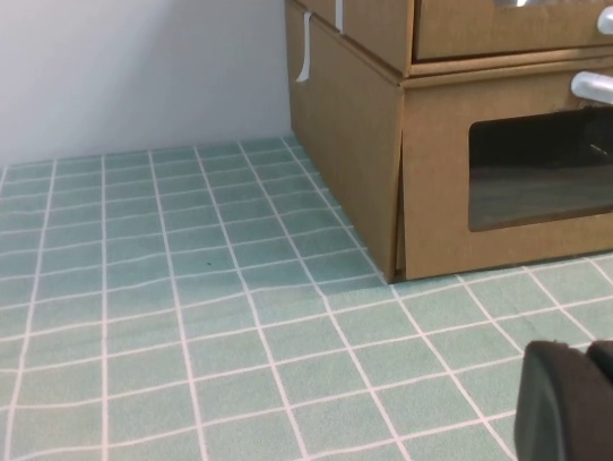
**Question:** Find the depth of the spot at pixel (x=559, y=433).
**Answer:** 0.085 m

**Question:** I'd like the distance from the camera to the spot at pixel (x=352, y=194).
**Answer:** 0.515 m

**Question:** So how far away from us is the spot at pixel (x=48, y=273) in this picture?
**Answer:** 0.484 m

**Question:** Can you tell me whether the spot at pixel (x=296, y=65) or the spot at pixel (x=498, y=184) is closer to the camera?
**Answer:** the spot at pixel (x=498, y=184)

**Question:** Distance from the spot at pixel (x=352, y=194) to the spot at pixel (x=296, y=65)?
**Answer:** 0.180 m

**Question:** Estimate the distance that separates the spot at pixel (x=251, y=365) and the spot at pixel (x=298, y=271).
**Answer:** 0.102 m

